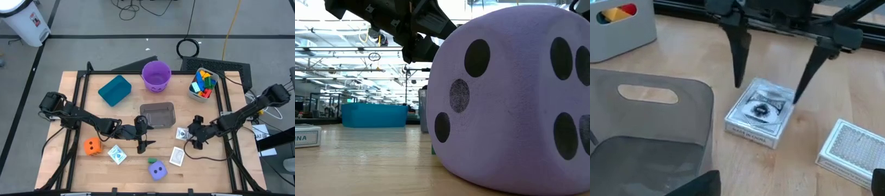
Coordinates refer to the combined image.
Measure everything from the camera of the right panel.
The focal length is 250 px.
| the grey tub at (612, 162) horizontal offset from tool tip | 17 cm to the left |
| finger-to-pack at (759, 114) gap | 20 cm |
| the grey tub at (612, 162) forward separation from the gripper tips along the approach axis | 13 cm |
